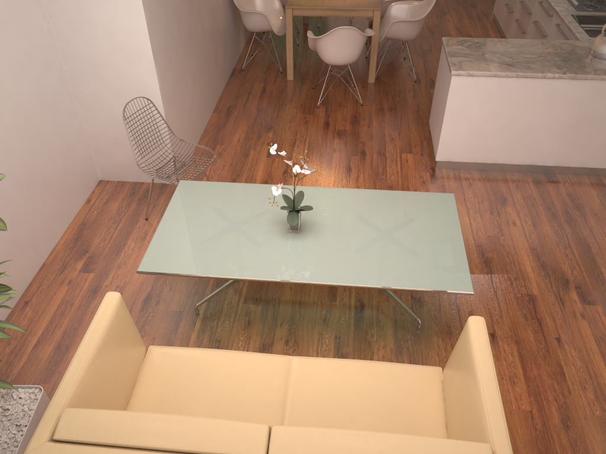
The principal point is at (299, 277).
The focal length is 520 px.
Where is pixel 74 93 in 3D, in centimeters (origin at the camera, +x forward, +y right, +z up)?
(410, -176, 144)

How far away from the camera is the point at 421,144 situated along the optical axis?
5049 millimetres

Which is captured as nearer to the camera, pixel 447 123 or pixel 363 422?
pixel 363 422

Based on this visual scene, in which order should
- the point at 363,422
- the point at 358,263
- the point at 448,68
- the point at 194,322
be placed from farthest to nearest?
the point at 448,68 > the point at 194,322 > the point at 358,263 > the point at 363,422

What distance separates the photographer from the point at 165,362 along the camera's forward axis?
266 cm

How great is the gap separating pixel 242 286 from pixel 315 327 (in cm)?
63

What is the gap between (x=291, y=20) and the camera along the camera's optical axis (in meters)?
5.70

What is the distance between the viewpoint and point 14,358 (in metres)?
3.21

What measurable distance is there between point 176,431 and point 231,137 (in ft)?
12.5

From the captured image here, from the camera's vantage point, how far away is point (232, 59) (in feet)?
20.9

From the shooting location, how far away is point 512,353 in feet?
10.5

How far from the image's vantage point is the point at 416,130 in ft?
17.2

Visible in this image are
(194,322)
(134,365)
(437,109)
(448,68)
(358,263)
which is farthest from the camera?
(437,109)

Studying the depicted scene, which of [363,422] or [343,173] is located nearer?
[363,422]

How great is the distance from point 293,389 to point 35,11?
3119mm

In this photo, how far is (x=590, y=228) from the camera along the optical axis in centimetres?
409

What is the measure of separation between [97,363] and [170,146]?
2549mm

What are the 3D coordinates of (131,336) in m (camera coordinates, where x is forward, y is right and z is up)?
(2.57, -0.83, -0.29)

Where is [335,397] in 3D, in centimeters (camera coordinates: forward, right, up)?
(249, 17, -57)

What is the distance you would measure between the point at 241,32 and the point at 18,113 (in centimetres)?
403

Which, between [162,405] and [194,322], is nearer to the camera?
[162,405]

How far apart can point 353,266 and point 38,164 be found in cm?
240

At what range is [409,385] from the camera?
2540 millimetres
